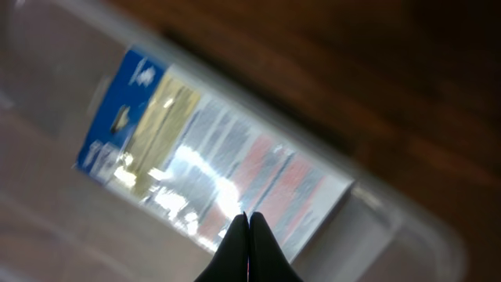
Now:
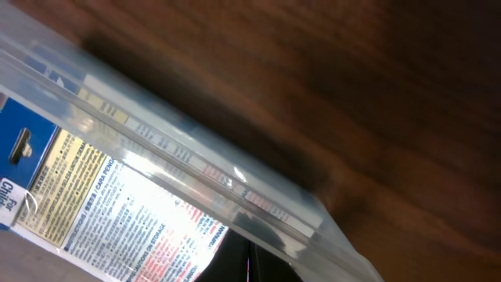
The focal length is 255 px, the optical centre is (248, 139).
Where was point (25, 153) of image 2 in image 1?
[121, 125]
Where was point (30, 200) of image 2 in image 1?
[122, 162]
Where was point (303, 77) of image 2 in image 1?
[335, 50]
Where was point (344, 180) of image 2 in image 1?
[375, 135]
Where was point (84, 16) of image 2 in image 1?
[158, 16]
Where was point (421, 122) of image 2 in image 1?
[440, 80]
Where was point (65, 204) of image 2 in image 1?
[151, 166]
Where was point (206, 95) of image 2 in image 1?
[256, 72]
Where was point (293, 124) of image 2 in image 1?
[329, 90]
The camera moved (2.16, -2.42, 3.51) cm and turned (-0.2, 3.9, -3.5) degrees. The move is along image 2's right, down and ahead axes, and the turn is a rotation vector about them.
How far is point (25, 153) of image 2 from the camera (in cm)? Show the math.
Same point in image 1: (121, 125)
Lens distortion: small
Without the rotation = (121, 125) rotated by (0.2, -3.9, 3.5) degrees = (100, 115)
Disparity in x = 100 - 25 = 75 px
Pixels from centre = 100 - 248 = -148 px
Depth = (focal length · move right - pixels from centre · move ahead) / disparity = (255 · 2.16 - (-148) · 3.51) / 75 = (550.8 - (-519.48)) / 75 = 1070.28 / 75 = 14.3 cm
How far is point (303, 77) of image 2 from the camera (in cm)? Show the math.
Same point in image 1: (335, 50)
Lens distortion: small
Without the rotation = (335, 50) rotated by (0.2, -3.9, 3.5) degrees = (321, 56)
Disparity in y = 56 - 77 = -21 px
Pixels from centre = 56 - 139 = -83 px
Depth = (focal length · move down - pixels from centre · move ahead) / disparity = (255 · (-2.42) - (-83) · 3.51) / (-21) = (-617.1 - (-291.33)) / (-21) = -325.77 / (-21) = 15.5 cm
